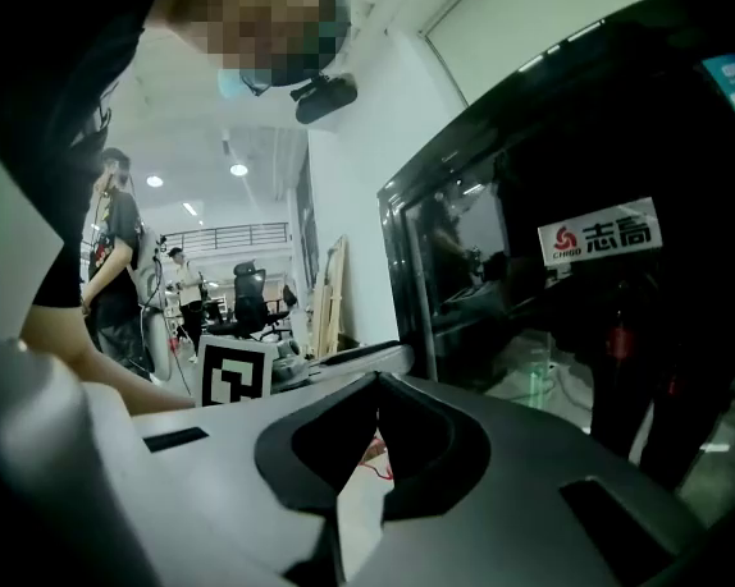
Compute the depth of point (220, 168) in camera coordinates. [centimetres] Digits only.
411.6
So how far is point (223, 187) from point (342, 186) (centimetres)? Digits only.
570.6
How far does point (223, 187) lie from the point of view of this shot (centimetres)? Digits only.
475.7
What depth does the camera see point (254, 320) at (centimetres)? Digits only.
193.8
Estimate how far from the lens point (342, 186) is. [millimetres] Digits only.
1681
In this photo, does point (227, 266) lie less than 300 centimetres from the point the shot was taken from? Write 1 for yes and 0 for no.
0
